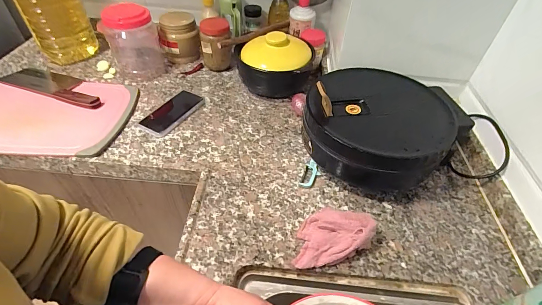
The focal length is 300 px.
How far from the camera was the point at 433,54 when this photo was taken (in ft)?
3.075

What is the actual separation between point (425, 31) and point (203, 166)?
0.788 metres

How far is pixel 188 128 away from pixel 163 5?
21.68 inches

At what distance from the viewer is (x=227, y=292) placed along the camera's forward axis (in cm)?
35.1

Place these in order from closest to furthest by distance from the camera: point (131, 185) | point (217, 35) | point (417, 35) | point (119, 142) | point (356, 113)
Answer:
point (356, 113) < point (119, 142) < point (131, 185) < point (217, 35) < point (417, 35)

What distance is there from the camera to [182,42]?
911mm

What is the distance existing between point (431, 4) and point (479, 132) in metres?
0.416

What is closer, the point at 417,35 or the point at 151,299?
the point at 151,299

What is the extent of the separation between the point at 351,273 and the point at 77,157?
1.961 ft

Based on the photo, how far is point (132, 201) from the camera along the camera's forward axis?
76.9 cm

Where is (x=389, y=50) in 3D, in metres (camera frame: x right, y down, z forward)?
(0.389, -0.334, 0.966)

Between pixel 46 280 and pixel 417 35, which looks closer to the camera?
pixel 46 280

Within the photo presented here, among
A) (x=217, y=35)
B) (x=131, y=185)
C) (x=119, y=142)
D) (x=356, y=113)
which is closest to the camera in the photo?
(x=356, y=113)

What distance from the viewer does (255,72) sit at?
0.756 m

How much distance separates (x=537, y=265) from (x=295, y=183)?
1.384ft

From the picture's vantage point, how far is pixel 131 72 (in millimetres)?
867

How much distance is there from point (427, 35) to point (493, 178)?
20.59 inches

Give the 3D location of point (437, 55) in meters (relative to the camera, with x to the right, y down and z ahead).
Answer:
(0.526, -0.307, 0.935)

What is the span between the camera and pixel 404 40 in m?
0.939

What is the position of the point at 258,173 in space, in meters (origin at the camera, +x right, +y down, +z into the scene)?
(-0.026, 0.044, 0.627)

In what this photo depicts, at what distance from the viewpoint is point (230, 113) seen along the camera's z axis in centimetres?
76.6

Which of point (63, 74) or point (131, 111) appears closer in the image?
point (131, 111)

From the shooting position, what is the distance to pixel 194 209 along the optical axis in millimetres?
554
